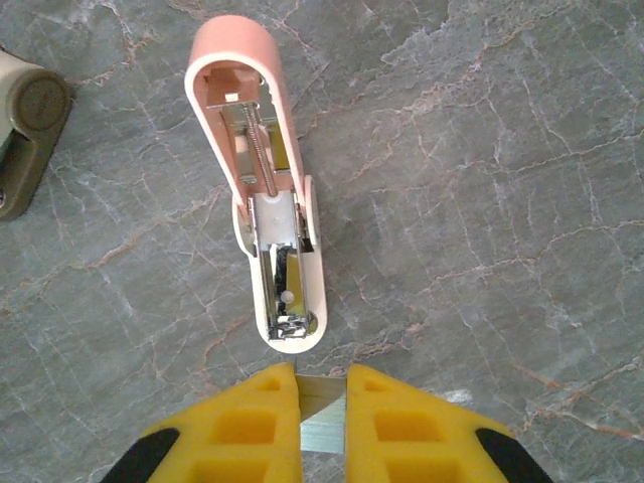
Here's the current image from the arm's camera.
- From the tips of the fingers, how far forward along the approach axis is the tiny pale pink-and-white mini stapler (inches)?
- 1.2 inches more.
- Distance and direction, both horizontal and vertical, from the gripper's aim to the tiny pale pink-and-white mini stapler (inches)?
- Move the gripper 0.9 inches to the left and 2.5 inches up.
